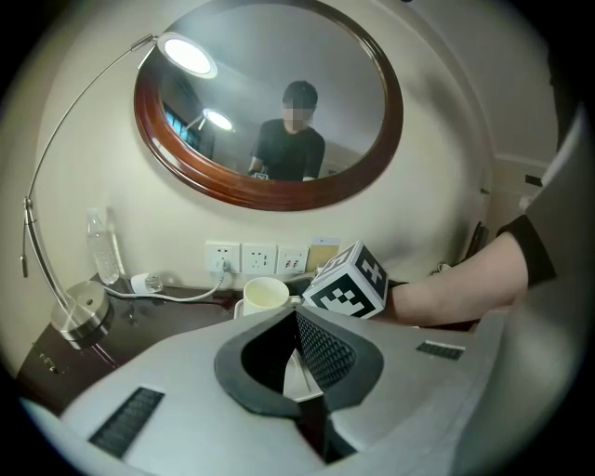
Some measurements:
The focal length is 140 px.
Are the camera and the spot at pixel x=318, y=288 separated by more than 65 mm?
Yes
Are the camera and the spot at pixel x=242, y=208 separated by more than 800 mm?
No
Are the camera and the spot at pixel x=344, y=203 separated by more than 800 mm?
No
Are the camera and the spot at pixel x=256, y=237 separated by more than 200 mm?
Yes
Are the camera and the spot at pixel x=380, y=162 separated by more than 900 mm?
No
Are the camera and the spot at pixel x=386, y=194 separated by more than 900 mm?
No
